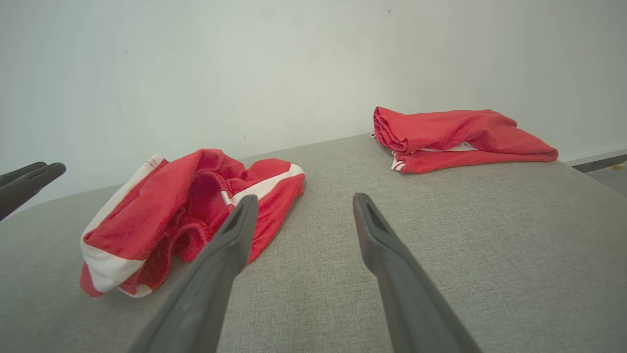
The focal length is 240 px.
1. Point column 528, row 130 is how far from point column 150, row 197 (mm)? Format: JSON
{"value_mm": 861}
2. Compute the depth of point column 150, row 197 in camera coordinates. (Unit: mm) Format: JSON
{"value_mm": 207}
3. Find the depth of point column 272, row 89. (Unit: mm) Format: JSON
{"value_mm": 555}
